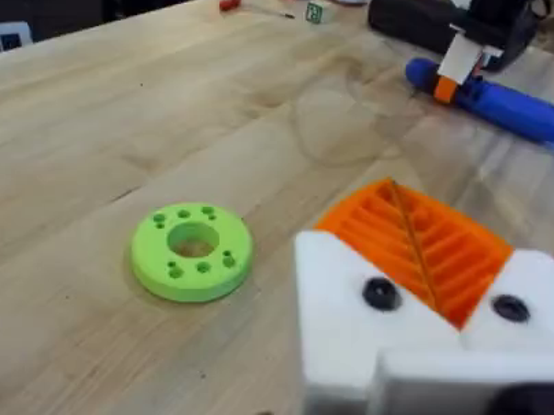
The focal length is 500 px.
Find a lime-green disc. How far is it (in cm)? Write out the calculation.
Position in the image: (189, 251)
Endpoints: (130, 252), (251, 252)
Size in the image = 251 - 130 = 121 px
True size ≈ 8.6 cm
Depth = focal length * true size / size in the image = 500 * 8.6 / 121 = 35.5 cm
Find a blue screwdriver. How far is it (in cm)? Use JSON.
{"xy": [510, 108], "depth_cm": 59.1}
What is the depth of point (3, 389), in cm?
28.5
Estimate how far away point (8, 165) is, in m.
0.45
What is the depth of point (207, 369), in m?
0.31
